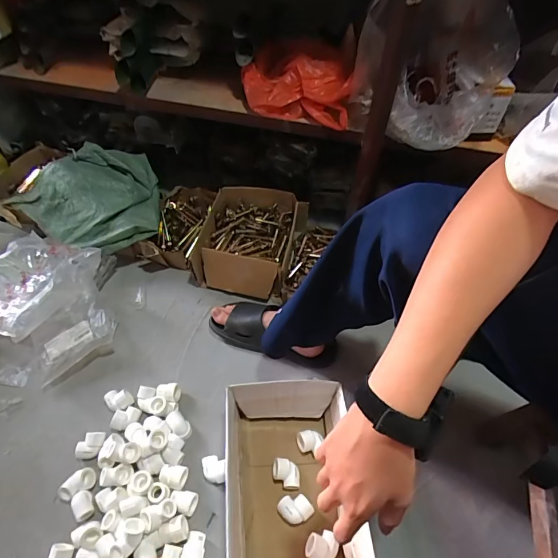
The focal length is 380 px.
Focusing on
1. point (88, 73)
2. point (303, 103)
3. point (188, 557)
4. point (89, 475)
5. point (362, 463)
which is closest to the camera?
point (362, 463)

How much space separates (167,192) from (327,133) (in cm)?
50.2

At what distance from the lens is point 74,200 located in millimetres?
893

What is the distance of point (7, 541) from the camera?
61.6 cm

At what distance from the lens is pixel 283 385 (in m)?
0.679

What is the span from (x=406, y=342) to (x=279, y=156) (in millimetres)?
794

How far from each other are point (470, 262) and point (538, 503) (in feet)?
1.447

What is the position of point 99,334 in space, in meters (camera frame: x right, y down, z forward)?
(-0.371, 0.114, 0.777)

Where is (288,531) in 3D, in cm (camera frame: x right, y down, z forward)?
(1.5, 41.4, 63.0)

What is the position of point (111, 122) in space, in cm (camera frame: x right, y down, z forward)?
(-46.4, -43.3, 104.3)

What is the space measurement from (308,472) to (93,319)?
536 mm

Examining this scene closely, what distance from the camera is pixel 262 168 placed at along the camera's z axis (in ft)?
3.462

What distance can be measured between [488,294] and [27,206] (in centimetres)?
95.1

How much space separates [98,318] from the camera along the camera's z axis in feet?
2.641

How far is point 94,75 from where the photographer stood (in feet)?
2.888

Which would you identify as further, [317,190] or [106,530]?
[317,190]

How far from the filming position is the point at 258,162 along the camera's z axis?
3.456 feet

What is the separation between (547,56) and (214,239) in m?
0.761

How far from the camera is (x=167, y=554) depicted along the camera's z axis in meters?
0.587

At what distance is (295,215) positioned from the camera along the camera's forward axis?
3.356 feet

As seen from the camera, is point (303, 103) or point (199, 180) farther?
point (199, 180)

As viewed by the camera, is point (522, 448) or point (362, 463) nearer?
point (362, 463)

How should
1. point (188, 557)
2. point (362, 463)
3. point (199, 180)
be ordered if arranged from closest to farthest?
point (362, 463) < point (188, 557) < point (199, 180)
